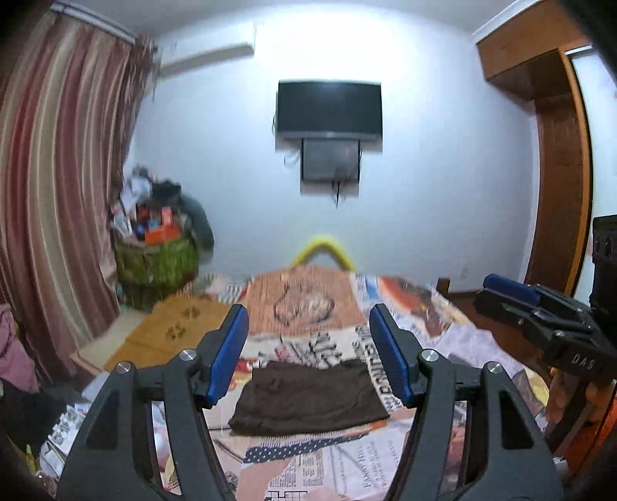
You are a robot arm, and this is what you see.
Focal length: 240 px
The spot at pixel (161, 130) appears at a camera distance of 1.55 meters.
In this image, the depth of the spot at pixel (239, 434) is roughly 0.31 meters.
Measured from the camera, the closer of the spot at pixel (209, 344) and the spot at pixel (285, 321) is the spot at pixel (209, 344).
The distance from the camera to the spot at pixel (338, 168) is 1.52 meters.
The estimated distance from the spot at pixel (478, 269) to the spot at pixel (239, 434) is 2.22 meters.
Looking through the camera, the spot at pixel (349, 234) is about 1.73 meters away.
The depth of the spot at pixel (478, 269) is 1.76 meters.
